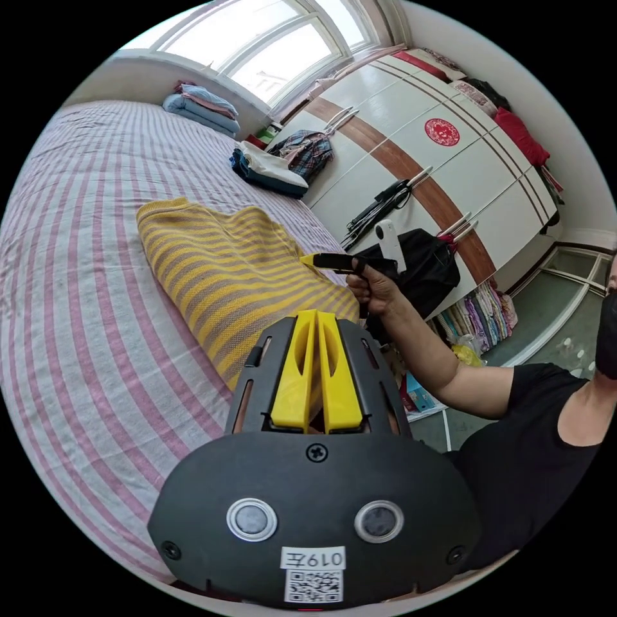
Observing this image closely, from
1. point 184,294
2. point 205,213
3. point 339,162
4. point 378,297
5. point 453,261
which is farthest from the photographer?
point 339,162

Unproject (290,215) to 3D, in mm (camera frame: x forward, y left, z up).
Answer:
(670, 82, 386)

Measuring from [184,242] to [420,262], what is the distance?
5.017ft

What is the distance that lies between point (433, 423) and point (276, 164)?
95.78 inches

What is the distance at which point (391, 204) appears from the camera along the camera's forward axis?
4.276 ft

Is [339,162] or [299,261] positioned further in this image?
[339,162]

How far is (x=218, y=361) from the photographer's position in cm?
16.1

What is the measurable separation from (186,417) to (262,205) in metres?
0.626

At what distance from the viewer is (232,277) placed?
0.646 feet

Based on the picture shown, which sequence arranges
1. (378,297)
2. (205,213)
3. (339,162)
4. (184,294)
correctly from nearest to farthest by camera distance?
(184,294)
(205,213)
(378,297)
(339,162)

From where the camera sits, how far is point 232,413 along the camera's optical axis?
0.063 meters

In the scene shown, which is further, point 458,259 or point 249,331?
point 458,259

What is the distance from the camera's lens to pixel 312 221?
83.4 centimetres

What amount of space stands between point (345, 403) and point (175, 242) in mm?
242

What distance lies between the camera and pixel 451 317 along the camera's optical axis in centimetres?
149.0

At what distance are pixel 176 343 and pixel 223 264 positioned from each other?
0.113 m

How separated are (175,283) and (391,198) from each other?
168.9 cm

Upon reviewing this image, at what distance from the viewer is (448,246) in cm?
119.6

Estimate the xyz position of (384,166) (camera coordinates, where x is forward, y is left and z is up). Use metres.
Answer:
(1.239, -0.667, 1.311)

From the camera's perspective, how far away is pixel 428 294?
1.284 metres

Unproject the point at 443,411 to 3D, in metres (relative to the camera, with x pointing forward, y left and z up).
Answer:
(1.334, -1.312, -0.996)

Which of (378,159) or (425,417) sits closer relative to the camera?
(378,159)

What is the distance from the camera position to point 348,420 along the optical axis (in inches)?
2.43
